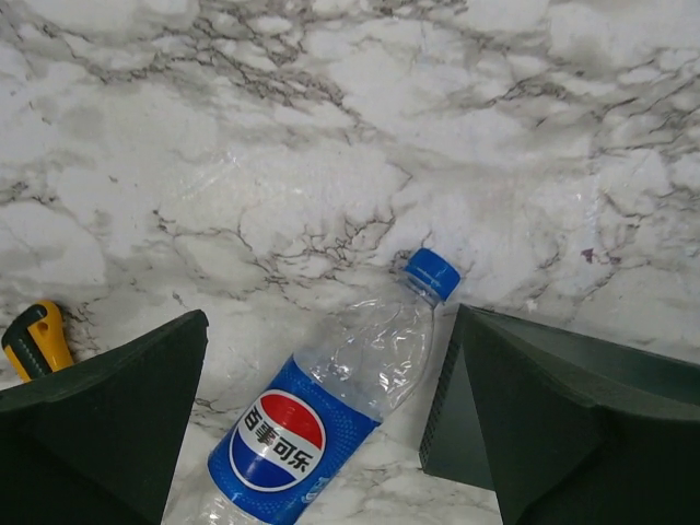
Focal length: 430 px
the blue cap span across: 0.016 m
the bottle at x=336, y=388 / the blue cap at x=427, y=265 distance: 0.083 m
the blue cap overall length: 0.029 m
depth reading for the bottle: 0.230 m
